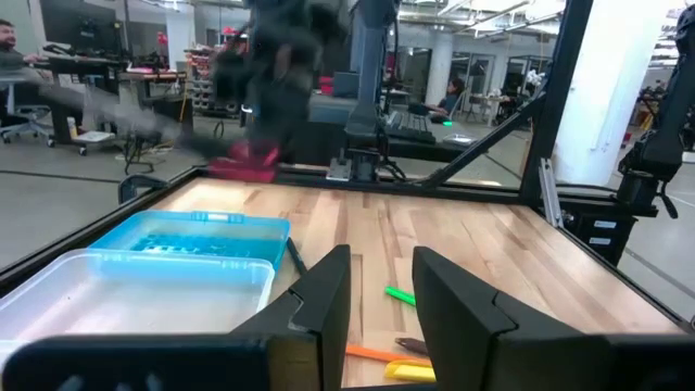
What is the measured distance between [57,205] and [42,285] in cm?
232.5

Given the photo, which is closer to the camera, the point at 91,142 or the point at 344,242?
the point at 344,242

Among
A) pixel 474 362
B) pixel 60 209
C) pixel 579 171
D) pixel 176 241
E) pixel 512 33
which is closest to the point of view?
pixel 474 362

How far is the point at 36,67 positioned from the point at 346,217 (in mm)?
3376

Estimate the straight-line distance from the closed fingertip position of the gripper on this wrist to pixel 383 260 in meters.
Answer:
0.363

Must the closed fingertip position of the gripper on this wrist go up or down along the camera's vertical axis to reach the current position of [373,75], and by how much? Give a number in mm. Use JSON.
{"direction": "up", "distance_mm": 250}

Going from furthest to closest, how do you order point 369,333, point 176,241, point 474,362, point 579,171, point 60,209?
point 579,171, point 60,209, point 176,241, point 369,333, point 474,362

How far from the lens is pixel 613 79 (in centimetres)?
238.6

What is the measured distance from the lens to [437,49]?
11.623ft

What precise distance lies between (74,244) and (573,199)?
2.724 feet

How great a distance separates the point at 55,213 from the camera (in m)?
2.007

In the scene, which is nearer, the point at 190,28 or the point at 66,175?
the point at 66,175

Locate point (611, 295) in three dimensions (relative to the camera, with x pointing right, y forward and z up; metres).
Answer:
(0.325, 0.433, -0.121)

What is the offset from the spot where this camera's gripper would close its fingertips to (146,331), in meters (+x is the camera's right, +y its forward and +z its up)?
(-0.191, 0.198, -0.098)

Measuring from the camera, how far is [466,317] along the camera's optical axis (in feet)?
0.222

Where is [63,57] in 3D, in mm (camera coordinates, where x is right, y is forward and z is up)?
(-2251, 2727, 1114)

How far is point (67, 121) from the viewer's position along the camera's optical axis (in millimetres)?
2999

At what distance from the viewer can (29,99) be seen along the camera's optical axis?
2814 millimetres

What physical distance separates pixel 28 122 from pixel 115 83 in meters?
0.767

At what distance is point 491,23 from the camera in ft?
11.256

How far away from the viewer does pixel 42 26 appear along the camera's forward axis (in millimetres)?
2580

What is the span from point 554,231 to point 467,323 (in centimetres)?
62.2

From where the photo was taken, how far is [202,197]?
60.5 cm

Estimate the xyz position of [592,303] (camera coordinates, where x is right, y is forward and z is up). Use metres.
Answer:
(0.288, 0.414, -0.124)

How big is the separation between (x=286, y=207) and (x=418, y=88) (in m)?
3.399

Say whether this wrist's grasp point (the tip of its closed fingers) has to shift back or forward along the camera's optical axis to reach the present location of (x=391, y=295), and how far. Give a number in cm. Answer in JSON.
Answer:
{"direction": "forward", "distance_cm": 28.9}
